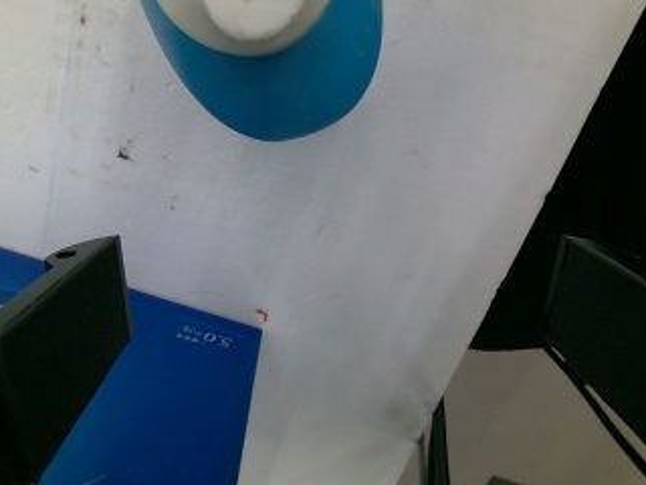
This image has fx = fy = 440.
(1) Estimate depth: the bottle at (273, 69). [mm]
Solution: ~84 millimeters
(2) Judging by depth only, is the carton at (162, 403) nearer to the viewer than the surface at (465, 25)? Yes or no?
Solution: yes
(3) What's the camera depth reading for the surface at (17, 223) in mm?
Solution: ~269 millimeters
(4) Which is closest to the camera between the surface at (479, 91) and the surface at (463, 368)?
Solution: the surface at (479, 91)
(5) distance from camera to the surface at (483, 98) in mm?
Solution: ~263 millimeters
